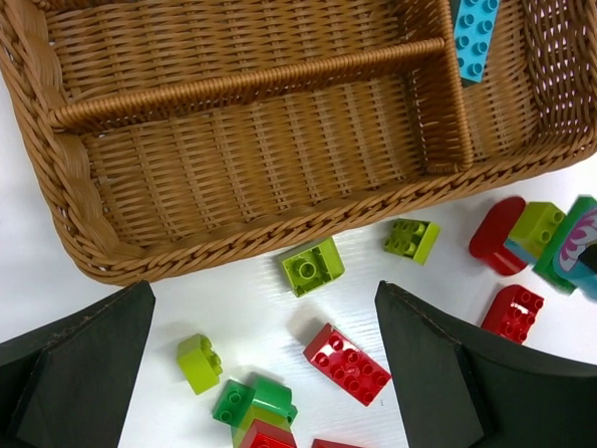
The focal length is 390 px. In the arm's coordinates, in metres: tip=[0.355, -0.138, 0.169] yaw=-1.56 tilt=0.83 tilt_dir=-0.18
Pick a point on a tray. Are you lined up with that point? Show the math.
Tray: pixel (257, 226)
Going straight down, the gripper lands at: (236, 262)
Offset right in the image: about 0.015 m
Offset up in the image: about 0.023 m
Image right, in the arm's axes = (cos(yaw), sin(yaw)) = (cos(-1.56), sin(-1.56)) = (0.011, -1.000)
Image up, in the arm's axes = (-sin(yaw), cos(yaw)) = (1.000, 0.011)
Move = offset right * image right + offset up * image up = 0.015 * (0.011, -1.000) + 0.023 * (1.000, 0.011) = (0.023, -0.015) m
Target = tip + move = (0.355, -0.138) + (0.023, -0.015) = (0.378, -0.153) m
Distance to move = sqrt(0.023^2 + (-0.015)^2) = 0.027 m
Lined up (within 0.02 m)? 0.027 >= 0.02, so no
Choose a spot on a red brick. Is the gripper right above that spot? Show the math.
Red brick: pixel (347, 364)
Going straight down, the gripper lands at: (236, 262)
Offset right in the image: about 0.085 m
Offset up in the image: about -0.083 m
Image right, in the arm's axes = (cos(yaw), sin(yaw)) = (cos(-1.56), sin(-1.56)) = (0.011, -1.000)
Image up, in the arm's axes = (-sin(yaw), cos(yaw)) = (1.000, 0.011)
Move = offset right * image right + offset up * image up = 0.085 * (0.011, -1.000) + (-0.083) * (1.000, 0.011) = (-0.082, -0.086) m
Target = tip + move = (0.355, -0.138) + (-0.082, -0.086) = (0.273, -0.224) m
Distance to move = sqrt((-0.082)^2 + (-0.086)^2) = 0.119 m
Lined up (within 0.02 m)? 0.119 >= 0.02, so no
